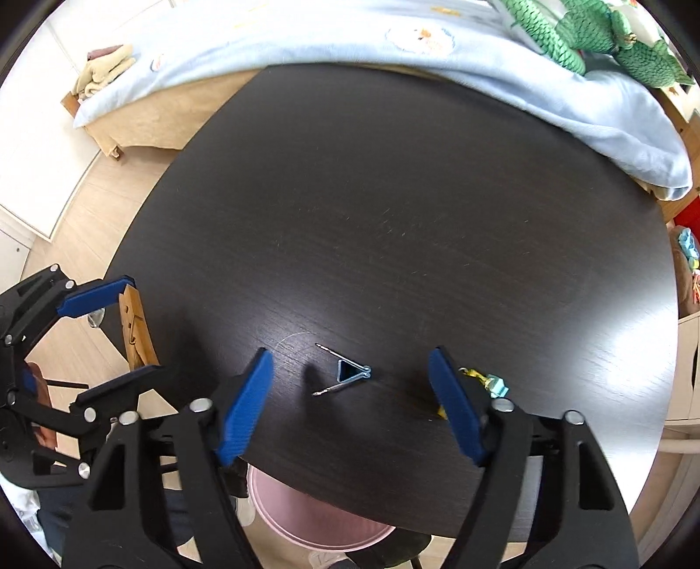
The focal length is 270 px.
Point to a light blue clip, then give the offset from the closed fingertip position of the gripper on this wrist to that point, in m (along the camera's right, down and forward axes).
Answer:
[497, 388], offset (0.079, 0.020, -0.006)

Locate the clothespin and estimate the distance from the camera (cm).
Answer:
[136, 324], 11.3 cm

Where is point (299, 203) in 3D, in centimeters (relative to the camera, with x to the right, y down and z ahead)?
(-3.6, -5.8, 18.6)

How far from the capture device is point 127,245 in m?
0.20

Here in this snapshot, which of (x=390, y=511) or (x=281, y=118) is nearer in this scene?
(x=390, y=511)

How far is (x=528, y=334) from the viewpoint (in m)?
0.14

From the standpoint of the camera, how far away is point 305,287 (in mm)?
165

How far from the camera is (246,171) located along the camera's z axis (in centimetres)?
20.4

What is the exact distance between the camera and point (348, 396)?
141mm

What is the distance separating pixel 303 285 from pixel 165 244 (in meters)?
0.14

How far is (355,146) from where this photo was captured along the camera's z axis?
0.659 feet

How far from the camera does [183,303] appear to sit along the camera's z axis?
0.17 metres

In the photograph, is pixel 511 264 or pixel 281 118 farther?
pixel 281 118

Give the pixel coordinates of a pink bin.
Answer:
(315, 512)

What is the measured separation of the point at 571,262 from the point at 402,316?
139 mm

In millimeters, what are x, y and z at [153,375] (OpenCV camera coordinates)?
(-97, 45, 102)

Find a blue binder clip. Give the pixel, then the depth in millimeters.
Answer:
(350, 374), 145 millimeters

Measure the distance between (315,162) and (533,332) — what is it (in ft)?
0.66

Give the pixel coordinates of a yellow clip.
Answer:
[470,372]

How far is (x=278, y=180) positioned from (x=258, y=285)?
0.283 feet

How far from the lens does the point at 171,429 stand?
0.06 meters

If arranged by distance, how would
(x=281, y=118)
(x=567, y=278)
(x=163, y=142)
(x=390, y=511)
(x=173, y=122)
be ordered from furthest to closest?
(x=163, y=142) → (x=173, y=122) → (x=281, y=118) → (x=567, y=278) → (x=390, y=511)
